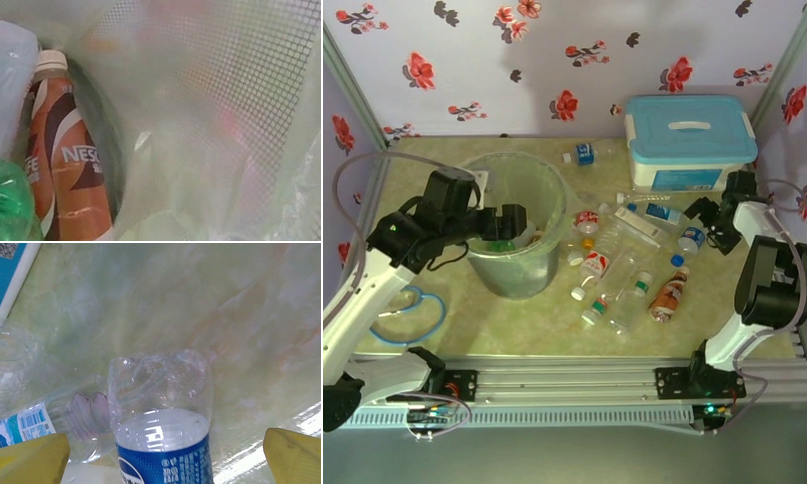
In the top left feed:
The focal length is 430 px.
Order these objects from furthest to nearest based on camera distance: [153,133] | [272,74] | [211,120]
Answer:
[153,133], [211,120], [272,74]

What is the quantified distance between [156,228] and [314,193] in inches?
4.83

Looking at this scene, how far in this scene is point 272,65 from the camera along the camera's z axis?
0.20 m

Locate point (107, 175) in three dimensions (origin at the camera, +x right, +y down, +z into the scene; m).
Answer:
(-0.045, 0.045, 0.363)

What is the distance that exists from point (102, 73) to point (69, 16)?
60 mm

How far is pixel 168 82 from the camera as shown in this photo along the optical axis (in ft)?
0.94

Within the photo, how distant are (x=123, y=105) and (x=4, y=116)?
0.09 metres

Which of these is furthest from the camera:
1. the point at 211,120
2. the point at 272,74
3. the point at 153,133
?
the point at 153,133

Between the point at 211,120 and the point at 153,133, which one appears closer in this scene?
the point at 211,120

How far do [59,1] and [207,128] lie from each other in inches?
5.18

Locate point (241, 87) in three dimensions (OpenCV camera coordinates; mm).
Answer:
(41, -17, 227)

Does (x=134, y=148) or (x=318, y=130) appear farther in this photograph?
(x=134, y=148)

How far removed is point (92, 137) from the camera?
0.37m

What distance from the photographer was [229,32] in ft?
0.73

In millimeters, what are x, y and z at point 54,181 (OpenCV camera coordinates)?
(-77, 43, 315)

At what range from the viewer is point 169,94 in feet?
0.94

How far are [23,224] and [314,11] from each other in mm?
176

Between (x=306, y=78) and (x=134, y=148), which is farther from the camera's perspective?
(x=134, y=148)

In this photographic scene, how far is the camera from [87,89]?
14.52 inches

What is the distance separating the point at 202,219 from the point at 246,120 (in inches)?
2.22

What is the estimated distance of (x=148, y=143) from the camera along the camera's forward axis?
0.31m

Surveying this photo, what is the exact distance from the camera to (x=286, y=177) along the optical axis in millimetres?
175

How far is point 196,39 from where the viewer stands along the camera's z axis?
245mm
